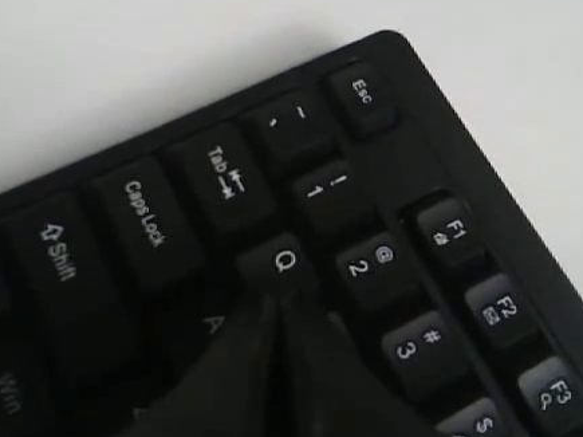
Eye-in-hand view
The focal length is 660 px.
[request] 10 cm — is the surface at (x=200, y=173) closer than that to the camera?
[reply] No
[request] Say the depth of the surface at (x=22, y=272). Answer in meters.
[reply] 0.133 m
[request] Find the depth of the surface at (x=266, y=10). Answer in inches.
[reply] 7.1 in
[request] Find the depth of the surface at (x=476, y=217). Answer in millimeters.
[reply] 148 mm
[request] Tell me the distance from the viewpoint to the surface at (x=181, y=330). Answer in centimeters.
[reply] 13.2 cm
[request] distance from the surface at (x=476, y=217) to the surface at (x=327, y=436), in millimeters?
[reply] 89 mm
